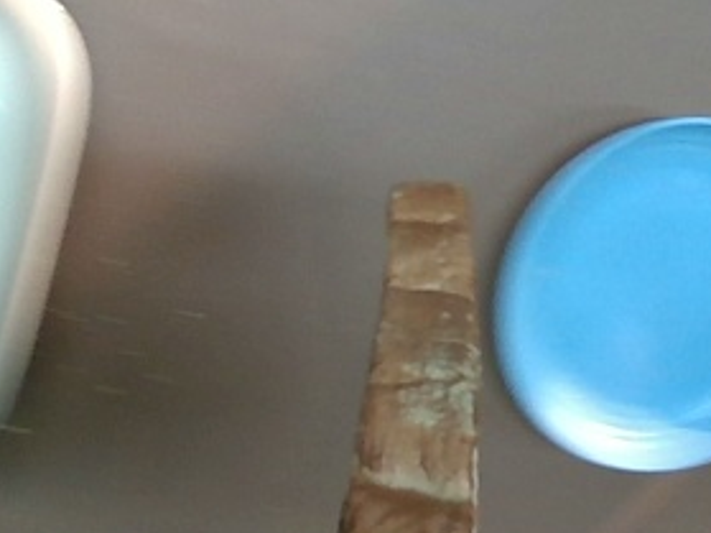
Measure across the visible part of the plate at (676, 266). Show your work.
Actual size: about 19.9 cm
Opposite edges: (672, 121), (672, 467)
Apparent size = 467 - 121 = 346 px
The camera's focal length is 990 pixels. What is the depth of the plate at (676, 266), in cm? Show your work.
Distance = focal length * actual size / apparent size = 990 * 19.9 / 346 = 56.9 cm
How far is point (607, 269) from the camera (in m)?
0.54
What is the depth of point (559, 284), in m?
0.53
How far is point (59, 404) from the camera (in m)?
0.48
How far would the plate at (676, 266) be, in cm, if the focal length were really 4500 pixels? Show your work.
Distance = focal length * actual size / apparent size = 4500 * 19.9 / 346 = 258.8 cm
